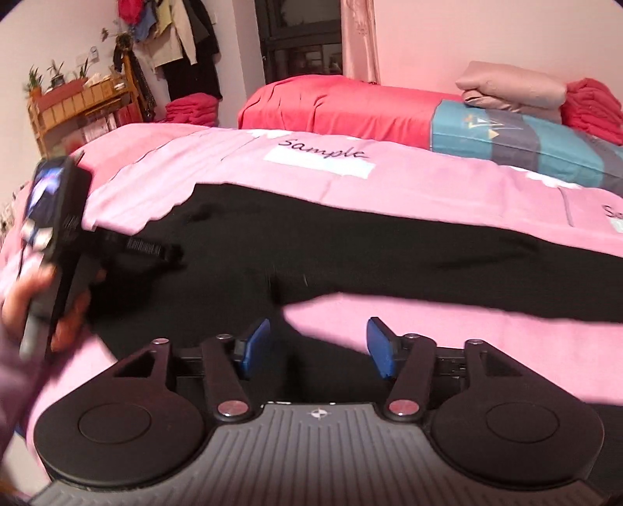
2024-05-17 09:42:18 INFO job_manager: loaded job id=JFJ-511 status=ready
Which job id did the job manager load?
The job manager loaded job id JFJ-511.
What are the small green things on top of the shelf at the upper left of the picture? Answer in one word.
Plants
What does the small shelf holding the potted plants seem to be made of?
Wood
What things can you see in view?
I can see a black garment on a pink sheet, a hand holding a dark device, folded bedding, hanging clothes, a small shelf with plants, a curtain and my gripper.
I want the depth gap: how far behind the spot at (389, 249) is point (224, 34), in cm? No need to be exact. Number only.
128
